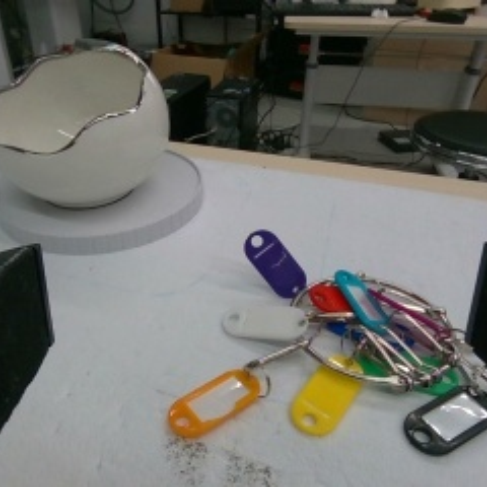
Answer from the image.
I'd like to know which is nearer the camera: the yellow tag seen at x=329, y=392 or the purple tag seen at x=268, y=256.
The yellow tag
Checking: how far is the orange tag seen at x=222, y=398 from my camera right now?
20.7 centimeters
Depth to the white bowl seen at x=98, y=138, please.
27.9 centimeters
Measure the orange tag seen at x=222, y=398 for me, longest side.
4.6 centimeters
In this image, is the orange tag seen at x=222, y=398 narrower than 0.78 centimeters? Yes or no?
No
